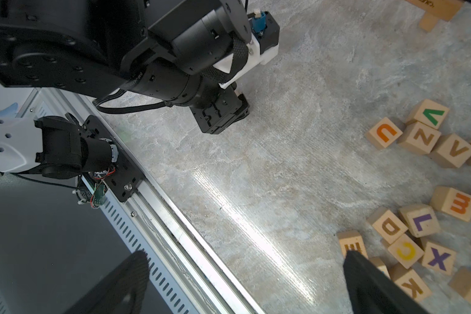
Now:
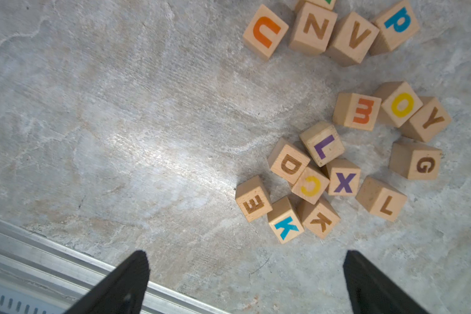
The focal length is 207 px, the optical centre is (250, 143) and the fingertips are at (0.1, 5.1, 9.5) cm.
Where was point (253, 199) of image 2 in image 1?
[353, 244]
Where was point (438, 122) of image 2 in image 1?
out of view
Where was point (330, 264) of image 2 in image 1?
out of view
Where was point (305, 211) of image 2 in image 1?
[396, 274]
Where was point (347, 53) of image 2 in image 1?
[448, 158]
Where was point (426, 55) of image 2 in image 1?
out of view
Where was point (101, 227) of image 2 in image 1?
[227, 229]
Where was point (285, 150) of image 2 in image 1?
[387, 214]
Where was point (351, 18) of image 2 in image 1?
[452, 137]
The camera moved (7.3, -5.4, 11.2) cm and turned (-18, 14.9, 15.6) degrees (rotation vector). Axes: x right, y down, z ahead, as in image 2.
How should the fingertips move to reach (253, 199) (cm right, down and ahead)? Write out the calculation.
Same point in image 1: (353, 244)
Lens distortion: small, but non-square pixels can throw off triangulation
Estimated depth ≈ 21.3 cm
Right of the camera ≈ 0.3 cm
Down from the camera ≈ 5.4 cm
From the fingertips = (right, down, depth) − fingertips = (0.3, 5.4, 21.3) − (0.1, 5.1, 9.5) = (0.2, 0.3, 11.8) cm
Between the fingers? no
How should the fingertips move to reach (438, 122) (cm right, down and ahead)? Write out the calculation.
Same point in image 1: out of view, so can't triangulate
Estimated depth ≈ 19.7 cm
Right of the camera ≈ 18.1 cm
Down from the camera ≈ -1.9 cm
From the fingertips = (right, down, depth) − fingertips = (18.1, -1.9, 19.7) − (0.1, 5.1, 9.5) = (18.0, -7.0, 10.2) cm
Between the fingers? no
